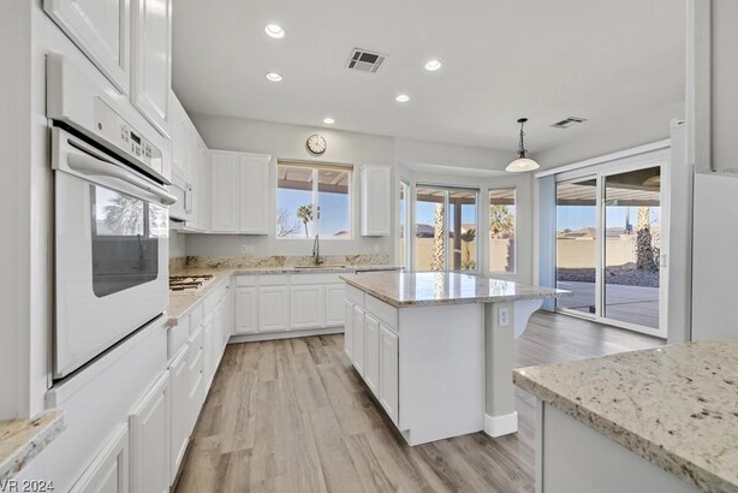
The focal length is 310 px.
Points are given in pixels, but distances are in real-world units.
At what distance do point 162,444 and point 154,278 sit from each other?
0.70 metres

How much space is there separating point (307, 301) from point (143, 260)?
3006 millimetres

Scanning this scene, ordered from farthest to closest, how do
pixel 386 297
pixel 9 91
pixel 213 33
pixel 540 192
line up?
pixel 540 192 → pixel 213 33 → pixel 386 297 → pixel 9 91

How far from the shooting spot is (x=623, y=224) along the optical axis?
4.66 metres

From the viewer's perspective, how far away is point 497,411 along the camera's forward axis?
2019mm

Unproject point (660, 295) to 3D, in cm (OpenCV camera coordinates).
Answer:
(390, 65, 414)

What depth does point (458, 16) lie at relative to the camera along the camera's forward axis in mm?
2306

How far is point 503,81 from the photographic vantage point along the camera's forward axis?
128 inches

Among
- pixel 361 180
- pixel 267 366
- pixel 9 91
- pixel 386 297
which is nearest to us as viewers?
pixel 9 91

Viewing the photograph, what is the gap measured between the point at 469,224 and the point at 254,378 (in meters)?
4.93

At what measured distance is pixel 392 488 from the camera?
1578 mm

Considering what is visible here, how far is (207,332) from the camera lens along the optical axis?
230cm

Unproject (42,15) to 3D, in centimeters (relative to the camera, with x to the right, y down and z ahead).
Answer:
(-65, -46, 62)

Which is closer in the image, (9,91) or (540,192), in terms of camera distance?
(9,91)

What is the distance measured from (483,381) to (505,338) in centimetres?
32

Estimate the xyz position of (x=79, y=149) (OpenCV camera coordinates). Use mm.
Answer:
(-666, -224, 716)

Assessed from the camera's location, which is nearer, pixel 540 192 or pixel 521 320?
pixel 521 320

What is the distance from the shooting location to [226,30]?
249 cm

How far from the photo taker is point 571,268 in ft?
17.9

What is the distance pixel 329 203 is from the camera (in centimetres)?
480

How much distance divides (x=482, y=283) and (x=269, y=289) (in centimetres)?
259

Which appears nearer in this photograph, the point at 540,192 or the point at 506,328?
the point at 506,328

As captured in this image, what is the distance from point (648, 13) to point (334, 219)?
3858 mm
